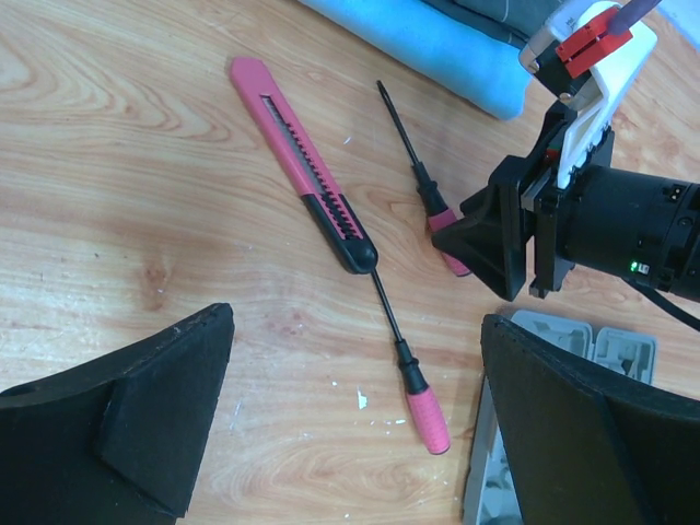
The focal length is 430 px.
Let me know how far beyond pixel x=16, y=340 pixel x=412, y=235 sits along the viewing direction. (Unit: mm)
120 millimetres

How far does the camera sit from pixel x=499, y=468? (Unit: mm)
379 millimetres

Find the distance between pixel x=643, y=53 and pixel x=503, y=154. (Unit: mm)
192 millimetres

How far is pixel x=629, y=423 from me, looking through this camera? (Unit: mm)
67 millimetres

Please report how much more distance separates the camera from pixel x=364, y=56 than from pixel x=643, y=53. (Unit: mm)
118 millimetres

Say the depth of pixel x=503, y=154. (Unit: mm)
384 millimetres

